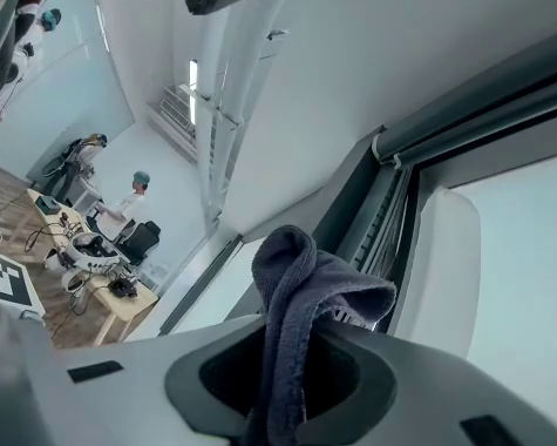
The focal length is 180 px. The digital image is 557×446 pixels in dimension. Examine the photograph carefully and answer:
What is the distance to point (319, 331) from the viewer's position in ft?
0.252

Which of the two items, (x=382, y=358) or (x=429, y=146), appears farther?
(x=429, y=146)

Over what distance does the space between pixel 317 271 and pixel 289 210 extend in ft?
2.248

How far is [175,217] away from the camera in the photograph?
3307mm

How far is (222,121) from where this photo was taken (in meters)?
0.934

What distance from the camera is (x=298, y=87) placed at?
32.8 centimetres

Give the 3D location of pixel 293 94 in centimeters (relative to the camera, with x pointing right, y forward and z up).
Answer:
(3.1, 35.0, 28.9)

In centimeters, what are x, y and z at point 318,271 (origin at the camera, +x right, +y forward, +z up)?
(2.3, 9.8, -2.8)

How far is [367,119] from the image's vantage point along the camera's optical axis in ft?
0.952

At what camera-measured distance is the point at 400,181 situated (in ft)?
0.641

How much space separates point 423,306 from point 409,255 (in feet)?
0.199

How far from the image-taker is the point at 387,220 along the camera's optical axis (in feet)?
0.569

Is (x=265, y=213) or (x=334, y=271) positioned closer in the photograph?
(x=334, y=271)

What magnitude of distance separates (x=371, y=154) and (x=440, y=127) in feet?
0.350

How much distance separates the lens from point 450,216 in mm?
172

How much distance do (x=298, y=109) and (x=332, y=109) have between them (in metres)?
0.088

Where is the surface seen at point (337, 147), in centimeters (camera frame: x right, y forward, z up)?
(13.7, 39.1, 18.1)

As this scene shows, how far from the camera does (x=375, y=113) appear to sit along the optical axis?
27.1cm

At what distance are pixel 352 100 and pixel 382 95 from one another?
0.195 feet

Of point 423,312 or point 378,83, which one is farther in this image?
point 378,83

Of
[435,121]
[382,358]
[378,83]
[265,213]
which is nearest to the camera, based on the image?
[382,358]

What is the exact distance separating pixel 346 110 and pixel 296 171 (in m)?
0.275

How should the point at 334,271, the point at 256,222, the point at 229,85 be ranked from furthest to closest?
the point at 256,222 → the point at 229,85 → the point at 334,271
